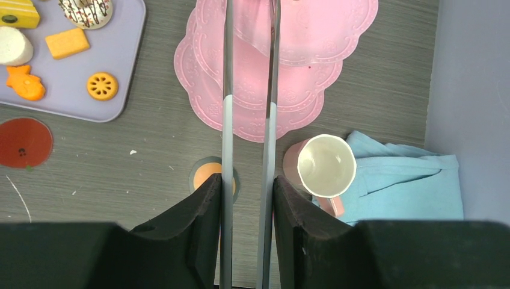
Annotating this image, I draw a line starting at the gripper and ending at the orange fish-shaped cookie. Does it head right or left? Format: JSON
Answer: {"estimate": "left"}
If each half of the frame held a separate inventory, which half's inventory, right or left, would be missing the orange fish-shaped cookie? Format: JSON
Answer: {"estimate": "right"}
